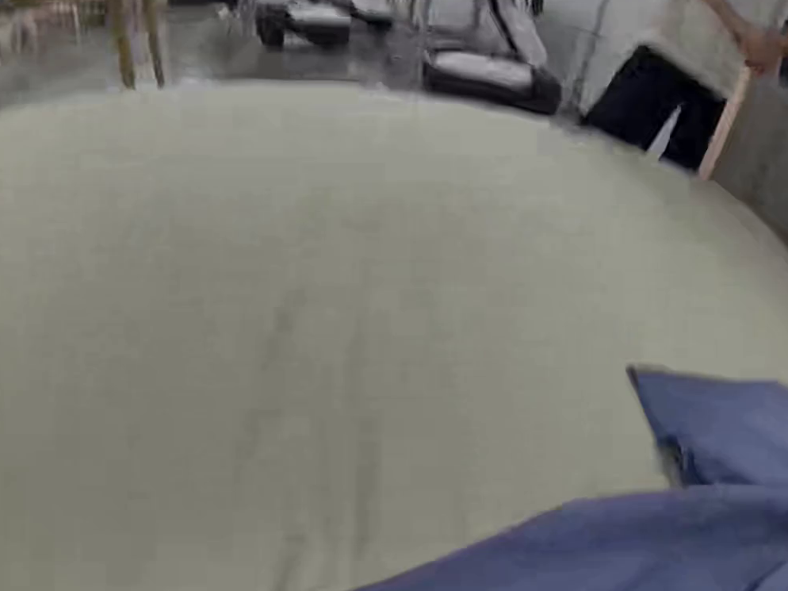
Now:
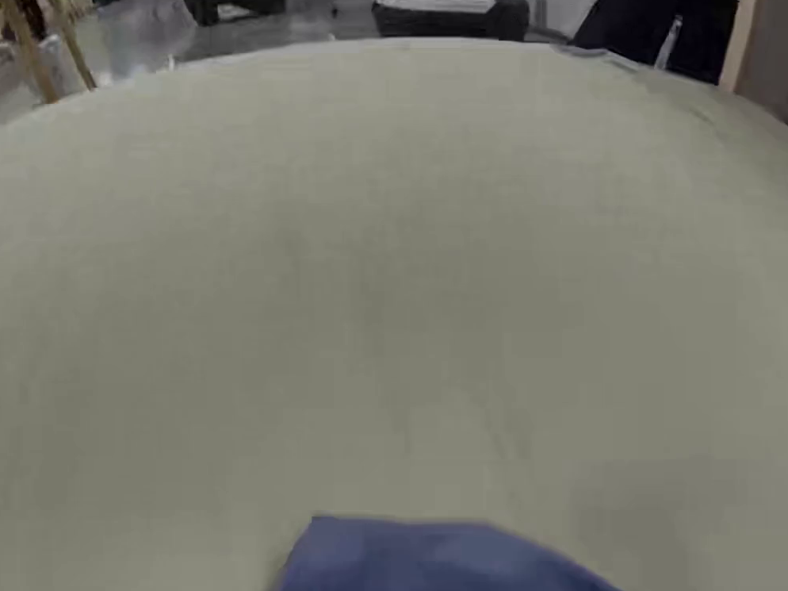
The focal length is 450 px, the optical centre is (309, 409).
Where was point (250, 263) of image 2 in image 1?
[305, 201]
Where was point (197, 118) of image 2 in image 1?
[275, 122]
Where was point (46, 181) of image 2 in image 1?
[163, 136]
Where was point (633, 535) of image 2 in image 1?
[492, 337]
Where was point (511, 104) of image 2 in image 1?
[491, 153]
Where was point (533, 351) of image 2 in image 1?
[451, 261]
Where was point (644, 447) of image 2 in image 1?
[508, 309]
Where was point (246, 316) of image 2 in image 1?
[300, 221]
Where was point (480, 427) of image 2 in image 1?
[413, 280]
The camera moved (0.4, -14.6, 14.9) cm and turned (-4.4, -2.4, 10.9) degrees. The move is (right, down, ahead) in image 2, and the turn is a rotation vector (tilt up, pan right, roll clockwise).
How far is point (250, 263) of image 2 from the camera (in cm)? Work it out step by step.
Match in image 1: (305, 201)
Lens distortion: too large to triangulate
Estimated depth: about 23.3 cm
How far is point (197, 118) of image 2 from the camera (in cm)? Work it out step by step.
Match in image 1: (275, 122)
Lens distortion: too large to triangulate
Estimated depth: about 36.3 cm
